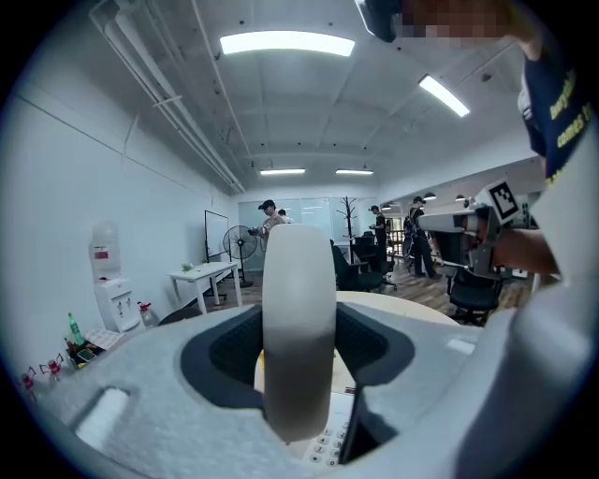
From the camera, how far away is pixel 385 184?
4.963m

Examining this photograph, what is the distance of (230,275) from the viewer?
3.830 m

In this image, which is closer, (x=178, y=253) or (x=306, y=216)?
(x=178, y=253)

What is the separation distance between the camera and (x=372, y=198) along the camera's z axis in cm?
537.6

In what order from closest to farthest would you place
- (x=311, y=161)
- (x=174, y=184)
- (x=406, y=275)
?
(x=174, y=184)
(x=406, y=275)
(x=311, y=161)

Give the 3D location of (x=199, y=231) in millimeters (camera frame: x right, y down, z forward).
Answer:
(-2051, -97, 2583)

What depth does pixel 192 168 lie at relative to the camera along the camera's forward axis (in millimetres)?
2280

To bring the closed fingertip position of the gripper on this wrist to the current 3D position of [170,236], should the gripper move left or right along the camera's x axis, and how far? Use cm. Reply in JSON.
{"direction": "left", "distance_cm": 194.7}

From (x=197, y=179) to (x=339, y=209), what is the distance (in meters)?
4.507

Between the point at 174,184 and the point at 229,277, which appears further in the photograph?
the point at 229,277

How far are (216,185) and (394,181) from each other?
5897 mm

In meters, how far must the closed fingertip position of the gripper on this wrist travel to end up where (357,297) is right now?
0.801

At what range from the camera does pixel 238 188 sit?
13.622 ft

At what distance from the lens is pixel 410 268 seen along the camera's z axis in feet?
10.276

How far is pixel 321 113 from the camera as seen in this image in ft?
7.979

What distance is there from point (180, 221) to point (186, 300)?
1352mm

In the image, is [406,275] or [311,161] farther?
[311,161]

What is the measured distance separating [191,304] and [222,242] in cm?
150.1

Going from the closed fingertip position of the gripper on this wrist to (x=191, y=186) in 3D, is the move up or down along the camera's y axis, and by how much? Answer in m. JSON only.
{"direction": "up", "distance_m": 1.020}

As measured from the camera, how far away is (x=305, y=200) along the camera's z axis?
16.254ft

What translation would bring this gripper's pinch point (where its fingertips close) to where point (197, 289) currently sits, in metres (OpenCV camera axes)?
(-1.139, 0.540, 1.209)

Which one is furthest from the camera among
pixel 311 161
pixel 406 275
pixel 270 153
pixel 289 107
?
pixel 311 161

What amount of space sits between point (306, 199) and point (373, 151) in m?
2.949

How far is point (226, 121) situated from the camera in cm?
235.8

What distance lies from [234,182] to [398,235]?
5.831 m

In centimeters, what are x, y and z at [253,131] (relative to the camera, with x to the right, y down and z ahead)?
(-113.1, -259.6, 294.1)

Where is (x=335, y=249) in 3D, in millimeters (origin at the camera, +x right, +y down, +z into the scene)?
(591, 212, 2243)
